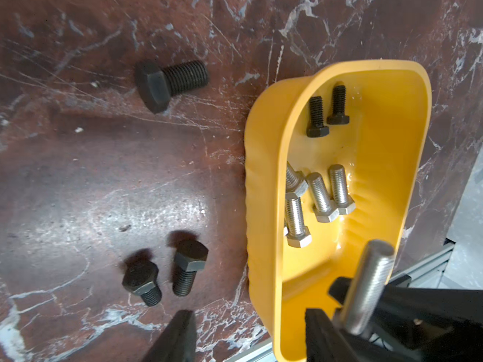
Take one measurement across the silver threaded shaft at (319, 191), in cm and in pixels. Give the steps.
Real size ≈ 4.2 cm
Opposite edges: (312, 172), (326, 211)
Size in pixels = sqrt((326 - 312)^2 + (211 - 172)^2) = 41 px
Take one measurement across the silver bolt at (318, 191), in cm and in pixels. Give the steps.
Real size ≈ 5.2 cm
Opposite edges: (312, 173), (330, 222)
Size in pixels = sqrt((330 - 312)^2 + (222 - 173)^2) = 52 px
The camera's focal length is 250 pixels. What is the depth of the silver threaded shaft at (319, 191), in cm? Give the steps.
Distance from the camera = focal length * real size / size in pixels = 250 * 4.2 / 41 = 25.6 cm
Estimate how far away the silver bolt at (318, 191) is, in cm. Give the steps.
Distance from the camera = focal length * real size / size in pixels = 250 * 5.2 / 52 = 25.0 cm
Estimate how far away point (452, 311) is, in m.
0.119
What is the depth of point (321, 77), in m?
0.135
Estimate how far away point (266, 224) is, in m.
0.173
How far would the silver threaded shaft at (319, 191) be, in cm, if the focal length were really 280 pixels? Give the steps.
Distance from the camera = focal length * real size / size in pixels = 280 * 4.2 / 41 = 28.7 cm
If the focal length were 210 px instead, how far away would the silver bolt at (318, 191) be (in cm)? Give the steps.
Distance from the camera = focal length * real size / size in pixels = 210 * 5.2 / 52 = 21.0 cm
